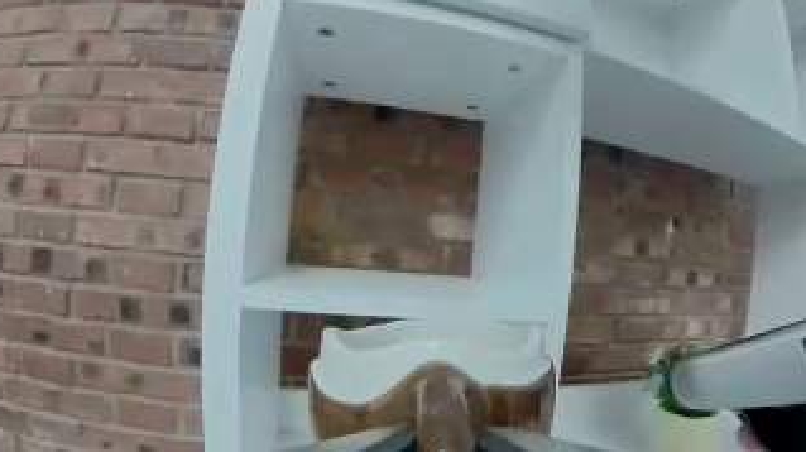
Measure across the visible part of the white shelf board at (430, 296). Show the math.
Actual span ≈ 23.8 cm
Edge pixels: (244, 286), (541, 302)
Span in the image = √((541 - 244)² + (302 - 286)²) = 297 px
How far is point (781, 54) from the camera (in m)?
0.43
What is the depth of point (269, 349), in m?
0.38
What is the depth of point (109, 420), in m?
0.48
